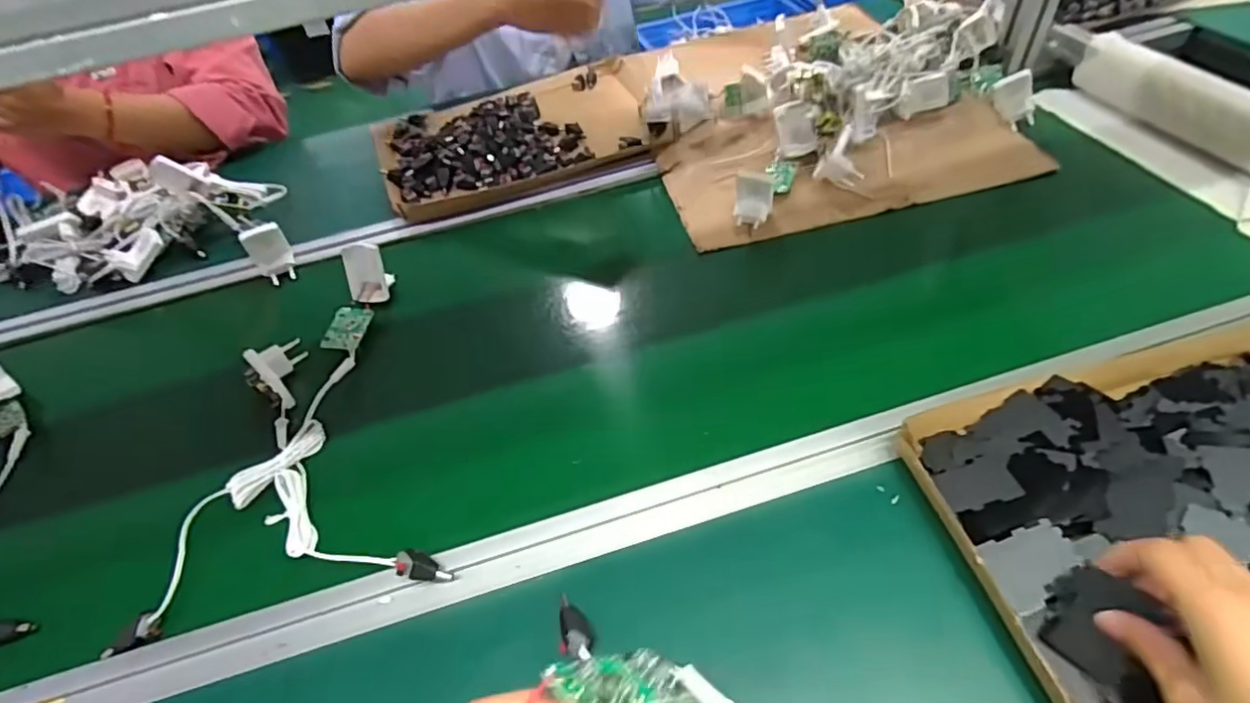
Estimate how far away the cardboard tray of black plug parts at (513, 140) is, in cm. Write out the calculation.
Edge pixels: (382, 179), (640, 107)
Physical size ≈ 35.9 cm
Apparent size = √((640 − 382)² + (179 − 107)²) = 268 px
Focal length ≈ 620 px
Distance from the camera = focal length × physical size / apparent size = 620 × 35.9 / 268 = 83.1 cm
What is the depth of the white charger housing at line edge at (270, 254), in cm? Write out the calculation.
Edge pixels: (262, 224), (294, 279)
Physical size ≈ 6.9 cm
Apparent size = √((294 − 262)² + (279 − 224)²) = 64 px
Distance from the camera = focal length × physical size / apparent size = 620 × 6.9 / 64 = 66.8 cm
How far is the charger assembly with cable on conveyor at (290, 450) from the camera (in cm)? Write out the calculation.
Edge pixels: (99, 657), (454, 578)
Physical size ≈ 31.3 cm
Apparent size = √((454 − 99)² + (657 − 578)²) = 364 px
Distance from the camera = focal length × physical size / apparent size = 620 × 31.3 / 364 = 53.3 cm
